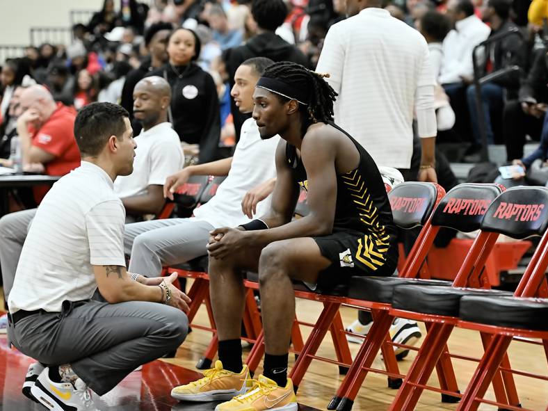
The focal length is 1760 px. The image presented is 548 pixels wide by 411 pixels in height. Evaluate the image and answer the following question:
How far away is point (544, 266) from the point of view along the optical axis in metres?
6.35

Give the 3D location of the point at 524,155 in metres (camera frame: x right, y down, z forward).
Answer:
(1.90, -0.38, 13.37)

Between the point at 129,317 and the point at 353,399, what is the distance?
1.06 m

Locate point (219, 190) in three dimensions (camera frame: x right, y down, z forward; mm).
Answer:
(-278, -75, 8984)

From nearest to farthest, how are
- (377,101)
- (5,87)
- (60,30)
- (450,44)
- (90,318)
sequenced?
(90,318), (377,101), (450,44), (5,87), (60,30)

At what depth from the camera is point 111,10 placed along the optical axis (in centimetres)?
3194

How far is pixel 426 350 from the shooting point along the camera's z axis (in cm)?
662

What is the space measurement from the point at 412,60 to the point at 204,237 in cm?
133

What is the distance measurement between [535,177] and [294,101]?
14.7 ft

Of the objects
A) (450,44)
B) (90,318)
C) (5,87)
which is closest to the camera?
(90,318)

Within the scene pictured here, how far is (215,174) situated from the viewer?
32.1ft

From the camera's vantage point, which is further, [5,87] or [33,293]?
[5,87]

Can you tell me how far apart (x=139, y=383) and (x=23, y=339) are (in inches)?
56.7

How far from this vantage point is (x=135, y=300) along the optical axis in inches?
260

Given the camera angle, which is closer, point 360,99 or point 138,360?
point 138,360

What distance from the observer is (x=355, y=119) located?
8.55m

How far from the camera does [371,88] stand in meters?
8.50

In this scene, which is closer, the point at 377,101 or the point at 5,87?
the point at 377,101

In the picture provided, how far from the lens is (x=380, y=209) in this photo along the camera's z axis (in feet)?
22.9

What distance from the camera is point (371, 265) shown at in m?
6.82

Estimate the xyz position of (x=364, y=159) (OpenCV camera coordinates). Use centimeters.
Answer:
(35, -18, 689)

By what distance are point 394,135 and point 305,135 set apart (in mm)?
1778

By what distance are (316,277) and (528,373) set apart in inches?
34.3
